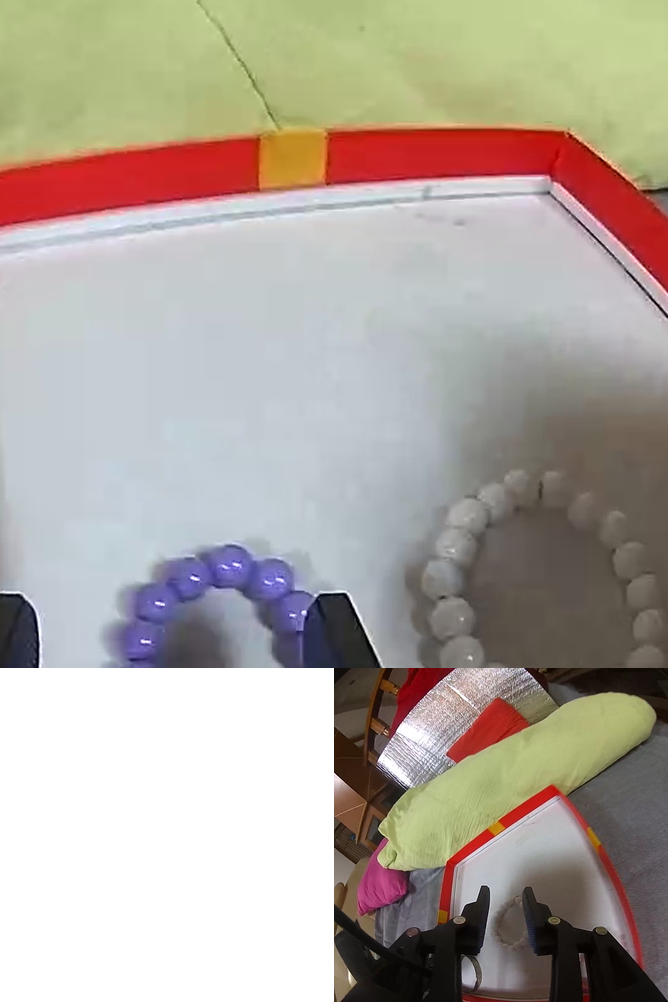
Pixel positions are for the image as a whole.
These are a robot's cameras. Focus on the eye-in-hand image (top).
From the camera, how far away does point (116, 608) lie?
0.151 metres

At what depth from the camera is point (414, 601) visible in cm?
16.4

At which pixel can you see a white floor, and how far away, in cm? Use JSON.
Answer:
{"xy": [103, 373], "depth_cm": 19.9}

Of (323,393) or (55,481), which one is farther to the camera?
(323,393)

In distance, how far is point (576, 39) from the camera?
0.304m

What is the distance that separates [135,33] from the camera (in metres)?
0.243

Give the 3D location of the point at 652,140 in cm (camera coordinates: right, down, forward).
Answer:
(15.1, -9.1, 32.8)

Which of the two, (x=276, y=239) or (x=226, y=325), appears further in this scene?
(x=276, y=239)

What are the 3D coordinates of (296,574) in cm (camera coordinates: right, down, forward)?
(-0.7, 5.3, 16.4)

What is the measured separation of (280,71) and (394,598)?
18.9 centimetres

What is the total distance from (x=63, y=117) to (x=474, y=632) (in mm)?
206

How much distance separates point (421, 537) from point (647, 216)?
0.165 meters

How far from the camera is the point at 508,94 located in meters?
0.299

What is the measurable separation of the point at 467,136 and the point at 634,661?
19.5 cm

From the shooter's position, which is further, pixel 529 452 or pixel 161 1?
pixel 161 1

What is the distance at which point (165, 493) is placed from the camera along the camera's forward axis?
175 millimetres

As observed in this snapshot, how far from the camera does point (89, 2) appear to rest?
9.12 inches

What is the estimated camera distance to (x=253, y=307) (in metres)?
0.227
